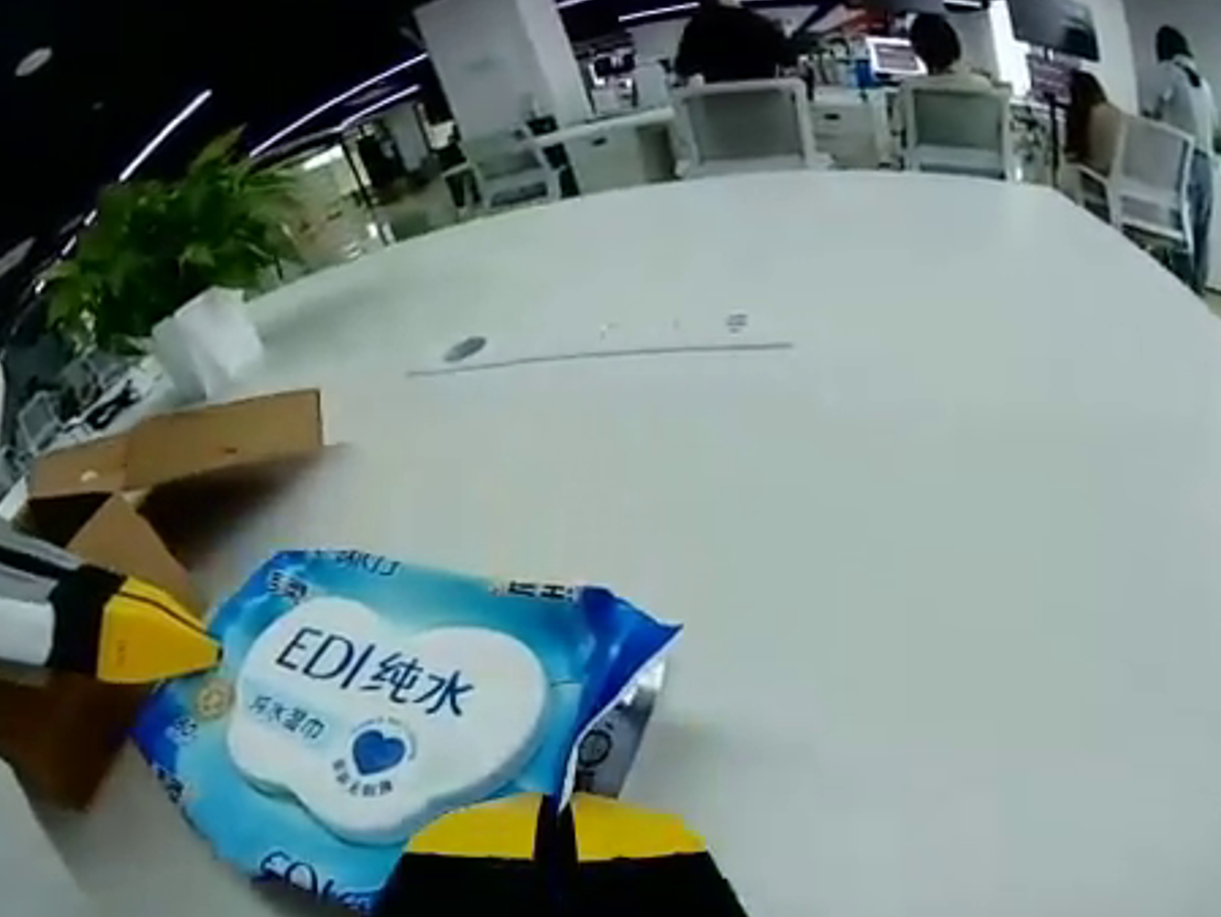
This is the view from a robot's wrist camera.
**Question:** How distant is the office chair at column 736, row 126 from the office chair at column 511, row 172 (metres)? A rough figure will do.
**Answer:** 1.70

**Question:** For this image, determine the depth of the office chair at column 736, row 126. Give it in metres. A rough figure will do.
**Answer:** 1.45

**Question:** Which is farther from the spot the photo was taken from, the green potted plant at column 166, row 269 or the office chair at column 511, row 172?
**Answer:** office chair

